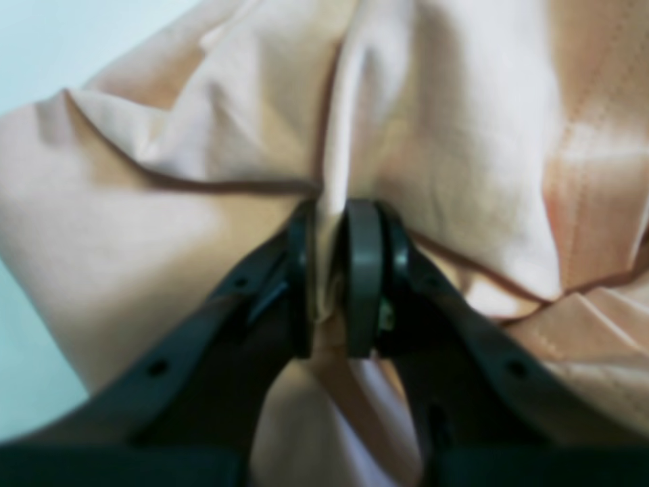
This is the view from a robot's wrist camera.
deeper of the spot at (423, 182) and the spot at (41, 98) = The spot at (41, 98)
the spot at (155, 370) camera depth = 6 cm
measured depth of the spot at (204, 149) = 11 cm
